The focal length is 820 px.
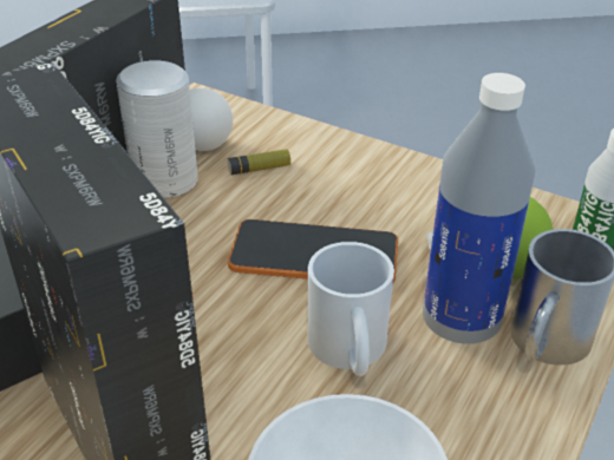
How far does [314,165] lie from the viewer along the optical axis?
89.5 centimetres

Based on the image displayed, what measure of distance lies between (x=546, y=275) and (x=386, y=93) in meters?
2.310

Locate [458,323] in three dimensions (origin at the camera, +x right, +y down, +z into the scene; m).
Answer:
(0.125, 0.077, 0.670)

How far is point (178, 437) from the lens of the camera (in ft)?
1.561

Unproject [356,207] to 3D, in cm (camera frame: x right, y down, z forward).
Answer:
(5.0, -2.3, 83.6)

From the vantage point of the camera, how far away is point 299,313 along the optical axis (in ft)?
2.335

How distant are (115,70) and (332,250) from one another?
304 millimetres

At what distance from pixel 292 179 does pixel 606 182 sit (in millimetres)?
324

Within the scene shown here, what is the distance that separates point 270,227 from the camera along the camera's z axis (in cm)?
79.5

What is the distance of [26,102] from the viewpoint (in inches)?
18.87

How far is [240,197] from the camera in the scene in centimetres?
84.7

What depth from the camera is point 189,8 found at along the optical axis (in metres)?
2.271

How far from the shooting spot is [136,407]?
44.4 centimetres

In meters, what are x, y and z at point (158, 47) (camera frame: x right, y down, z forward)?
(-0.150, -0.185, 0.862)

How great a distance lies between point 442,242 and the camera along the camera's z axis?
63.9 centimetres

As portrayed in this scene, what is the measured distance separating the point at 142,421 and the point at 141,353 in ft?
0.167
